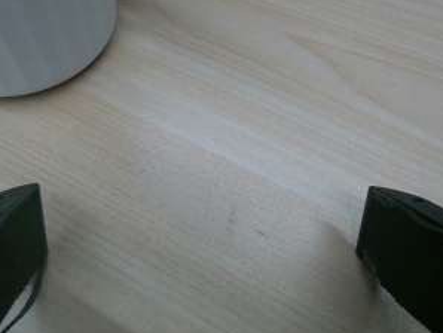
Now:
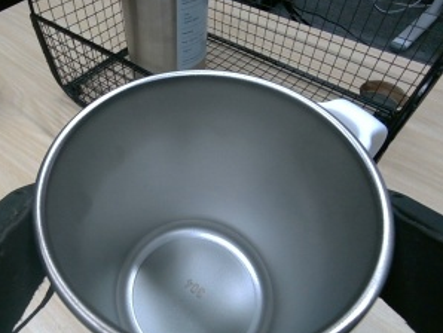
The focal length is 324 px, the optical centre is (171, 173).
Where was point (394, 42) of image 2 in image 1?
out of view
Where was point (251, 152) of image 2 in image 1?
out of view
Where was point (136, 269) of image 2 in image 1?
out of view
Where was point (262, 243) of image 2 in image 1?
out of view
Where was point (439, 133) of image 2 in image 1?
out of view
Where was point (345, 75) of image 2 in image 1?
out of view
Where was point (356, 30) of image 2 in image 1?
out of view
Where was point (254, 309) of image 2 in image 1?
out of view
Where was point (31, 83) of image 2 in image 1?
out of view
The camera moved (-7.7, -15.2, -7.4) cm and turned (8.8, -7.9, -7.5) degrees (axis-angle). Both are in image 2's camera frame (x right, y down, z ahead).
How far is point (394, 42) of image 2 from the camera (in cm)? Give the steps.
In image 1: out of view, so can't triangulate
Depth by eye ≈ 143.6 cm
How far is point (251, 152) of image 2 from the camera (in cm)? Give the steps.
In image 1: out of view, so can't triangulate
Depth by eye ≈ 10.5 cm
